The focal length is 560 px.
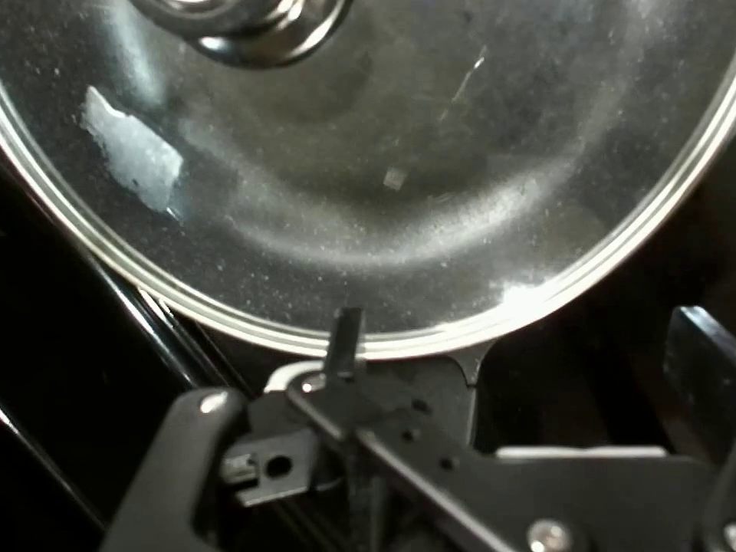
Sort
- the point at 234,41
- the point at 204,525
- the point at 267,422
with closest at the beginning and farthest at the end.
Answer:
the point at 204,525 → the point at 267,422 → the point at 234,41

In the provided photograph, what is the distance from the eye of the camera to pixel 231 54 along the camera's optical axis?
16.6 cm

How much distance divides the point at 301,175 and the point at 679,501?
0.631 ft

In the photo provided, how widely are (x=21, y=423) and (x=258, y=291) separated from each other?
0.156 meters

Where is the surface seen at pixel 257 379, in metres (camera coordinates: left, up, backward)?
(0.065, -0.061, -0.338)

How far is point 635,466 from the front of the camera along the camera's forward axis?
3.56 inches

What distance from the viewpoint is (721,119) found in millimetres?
137

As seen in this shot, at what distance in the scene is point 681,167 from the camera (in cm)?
14.6

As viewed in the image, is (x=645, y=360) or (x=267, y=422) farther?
(x=645, y=360)

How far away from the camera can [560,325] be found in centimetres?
25.8

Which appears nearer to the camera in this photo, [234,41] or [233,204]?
[234,41]

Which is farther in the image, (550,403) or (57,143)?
(550,403)

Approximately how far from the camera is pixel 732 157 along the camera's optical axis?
0.207 meters

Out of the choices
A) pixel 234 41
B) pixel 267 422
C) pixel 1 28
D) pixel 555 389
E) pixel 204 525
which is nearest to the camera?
pixel 204 525

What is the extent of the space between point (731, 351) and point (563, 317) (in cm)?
13.0

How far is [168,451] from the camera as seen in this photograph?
0.097 metres

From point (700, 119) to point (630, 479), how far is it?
10.7 centimetres

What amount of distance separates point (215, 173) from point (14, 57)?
77 millimetres

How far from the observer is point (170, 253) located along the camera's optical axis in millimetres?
232

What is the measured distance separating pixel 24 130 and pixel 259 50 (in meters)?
0.104

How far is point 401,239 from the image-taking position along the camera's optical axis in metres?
0.226

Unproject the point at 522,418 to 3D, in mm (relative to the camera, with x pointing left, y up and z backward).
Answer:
(-80, -73, -284)

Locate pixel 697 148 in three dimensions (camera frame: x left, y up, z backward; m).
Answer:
(-0.087, 0.034, -0.142)
